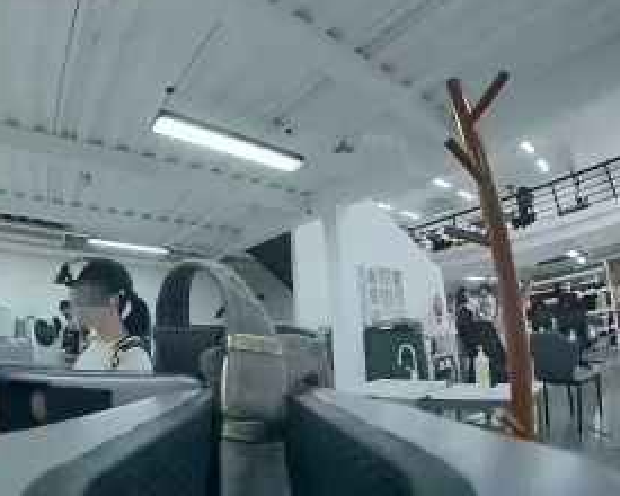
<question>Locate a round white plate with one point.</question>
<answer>This image doesn't seem to have a round white plate in it.</answer>
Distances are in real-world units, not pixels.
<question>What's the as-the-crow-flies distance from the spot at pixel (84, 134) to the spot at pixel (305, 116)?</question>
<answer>1.84 m</answer>
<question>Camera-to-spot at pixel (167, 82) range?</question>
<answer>1.96 m</answer>
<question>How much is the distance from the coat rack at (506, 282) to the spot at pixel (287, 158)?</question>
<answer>2.17 m</answer>
